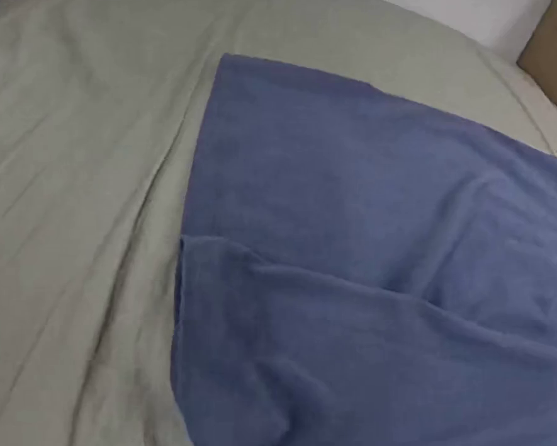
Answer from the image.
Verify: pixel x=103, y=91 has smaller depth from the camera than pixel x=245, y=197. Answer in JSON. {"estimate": false}
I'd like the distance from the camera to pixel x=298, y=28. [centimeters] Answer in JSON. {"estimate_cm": 46.8}
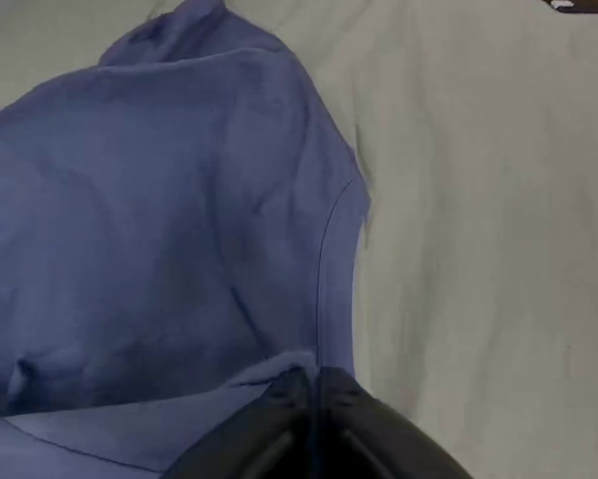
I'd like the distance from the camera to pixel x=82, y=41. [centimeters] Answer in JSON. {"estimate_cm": 36.1}
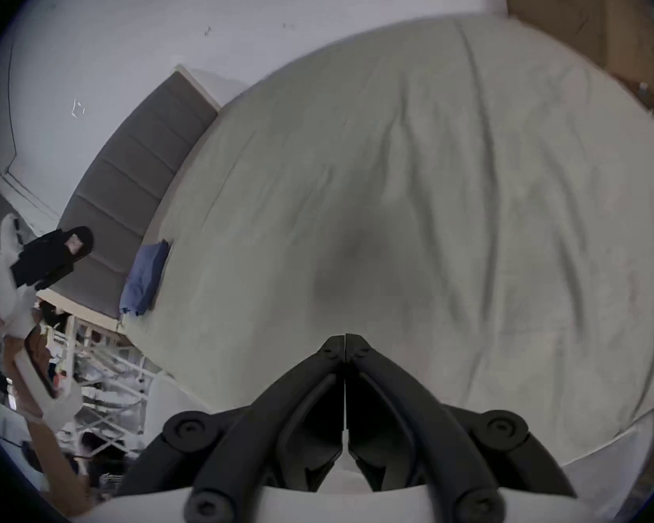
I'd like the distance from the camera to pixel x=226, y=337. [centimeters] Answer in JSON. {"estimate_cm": 26.0}
